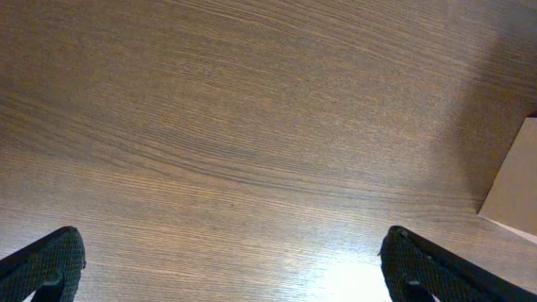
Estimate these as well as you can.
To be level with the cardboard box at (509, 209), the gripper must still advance 21 cm.
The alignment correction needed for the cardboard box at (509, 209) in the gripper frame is 32 cm to the right and 16 cm down.
